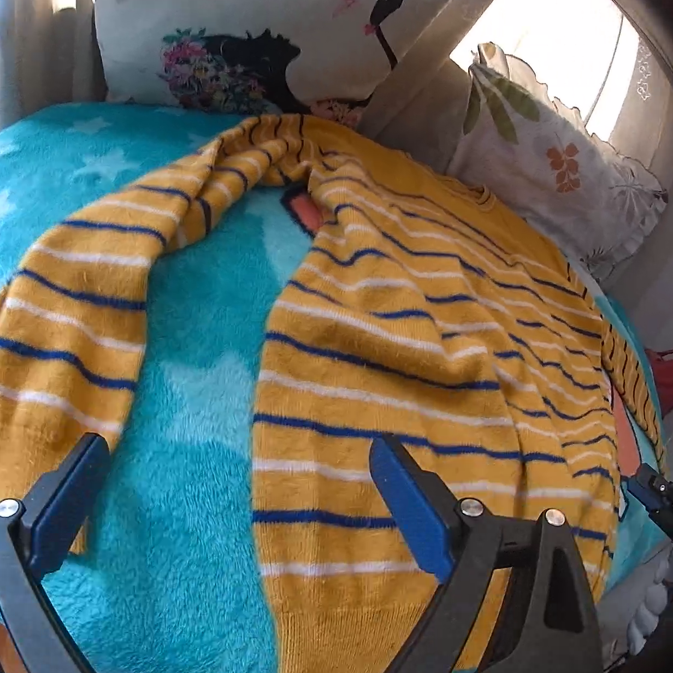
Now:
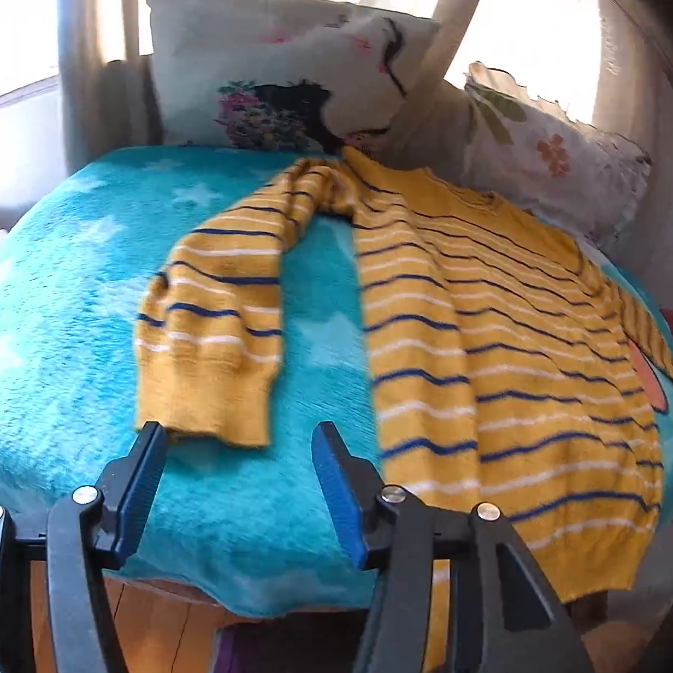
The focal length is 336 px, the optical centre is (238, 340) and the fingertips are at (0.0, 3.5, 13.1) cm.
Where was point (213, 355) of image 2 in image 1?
[27, 420]
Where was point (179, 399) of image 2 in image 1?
out of view
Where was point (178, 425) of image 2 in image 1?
out of view
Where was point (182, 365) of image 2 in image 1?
out of view
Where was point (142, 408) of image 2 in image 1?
out of view
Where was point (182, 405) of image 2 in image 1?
out of view
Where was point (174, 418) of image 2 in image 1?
out of view
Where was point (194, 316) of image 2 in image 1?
[15, 358]
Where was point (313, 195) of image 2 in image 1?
[243, 171]
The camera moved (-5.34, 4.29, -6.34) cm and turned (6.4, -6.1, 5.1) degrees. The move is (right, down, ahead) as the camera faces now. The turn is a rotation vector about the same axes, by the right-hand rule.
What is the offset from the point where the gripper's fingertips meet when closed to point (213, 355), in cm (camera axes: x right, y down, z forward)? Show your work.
Match in image 1: (27, 420)
Lens distortion: too large to triangulate
Estimated depth ≈ 17.6 cm
Right of the camera = (x - centre x) * depth / focal length = (213 - 238) * 17.6 / 336 = -1.3 cm
Down from the camera = (y - centre y) * depth / focal length = (355 - 340) * 17.6 / 336 = 0.8 cm
From the fingertips = (right, down, depth) - fingertips = (-1.3, 0.8, 17.6) - (0.0, 3.5, 13.1) = (-1.3, -2.7, 4.5) cm
Between the fingers? no
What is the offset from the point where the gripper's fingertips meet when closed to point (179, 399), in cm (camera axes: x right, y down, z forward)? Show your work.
Match in image 1: out of view, so can't triangulate
Estimated depth ≈ 15.6 cm
Right of the camera = (x - centre x) * depth / focal length = (179 - 238) * 15.6 / 336 = -2.7 cm
Down from the camera = (y - centre y) * depth / focal length = (399 - 340) * 15.6 / 336 = 2.7 cm
From the fingertips = (right, down, depth) - fingertips = (-2.7, 2.7, 15.6) - (0.0, 3.5, 13.1) = (-2.7, -0.8, 2.5) cm
Between the fingers? no
